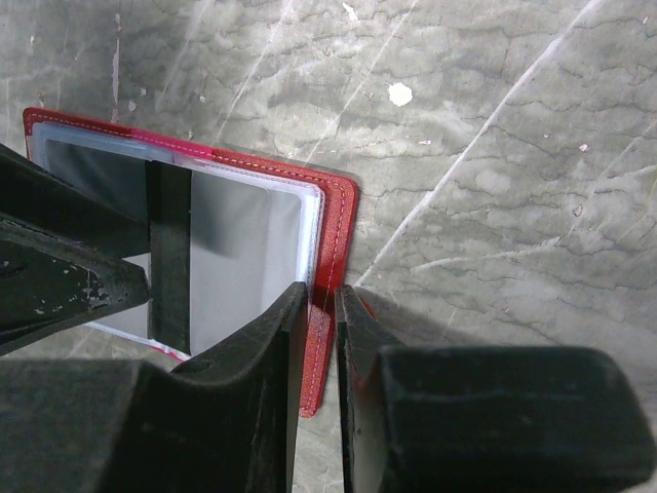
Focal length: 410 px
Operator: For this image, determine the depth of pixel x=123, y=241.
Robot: 0.167 meters
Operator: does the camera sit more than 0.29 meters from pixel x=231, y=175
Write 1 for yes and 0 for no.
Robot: 0
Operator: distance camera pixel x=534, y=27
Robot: 0.110 meters
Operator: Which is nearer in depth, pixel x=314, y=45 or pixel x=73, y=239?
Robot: pixel x=314, y=45
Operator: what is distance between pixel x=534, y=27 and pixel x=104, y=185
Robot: 0.171 meters
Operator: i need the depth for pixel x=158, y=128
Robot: 0.164 meters
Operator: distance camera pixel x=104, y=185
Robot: 0.173 meters
